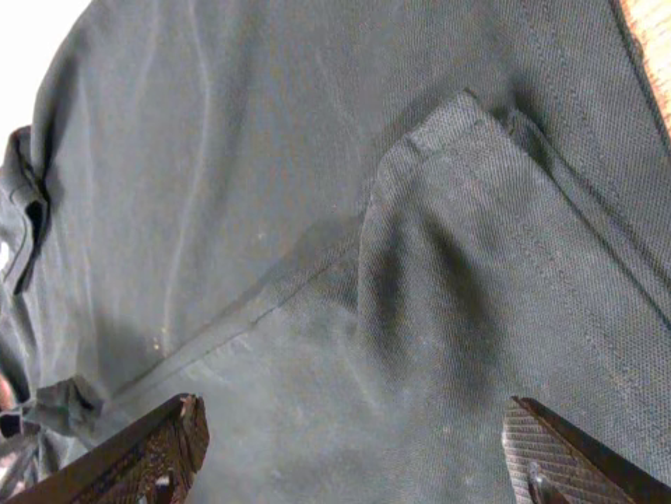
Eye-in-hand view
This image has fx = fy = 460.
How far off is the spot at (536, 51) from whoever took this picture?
5.2 in.
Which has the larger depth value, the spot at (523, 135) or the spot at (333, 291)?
The spot at (333, 291).
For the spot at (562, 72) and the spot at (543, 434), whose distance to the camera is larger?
The spot at (562, 72).
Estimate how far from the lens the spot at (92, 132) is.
12.0 in.
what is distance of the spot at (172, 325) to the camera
11.3 in.
